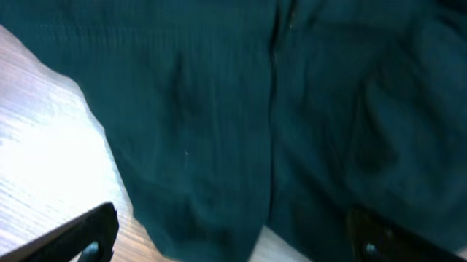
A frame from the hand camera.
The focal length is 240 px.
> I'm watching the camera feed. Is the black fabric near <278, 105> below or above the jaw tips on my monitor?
The black fabric near <278, 105> appears above the jaw tips in the 2D image.
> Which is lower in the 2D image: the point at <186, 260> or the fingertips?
The point at <186, 260> is lower in the 2D image.
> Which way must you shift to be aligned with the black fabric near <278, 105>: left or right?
To grasp the black fabric near <278, 105>, the jaws have to slide right.
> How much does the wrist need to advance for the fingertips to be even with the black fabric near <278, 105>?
The fingertips would draw level with the black fabric near <278, 105> after a forward move of 5.3 in.
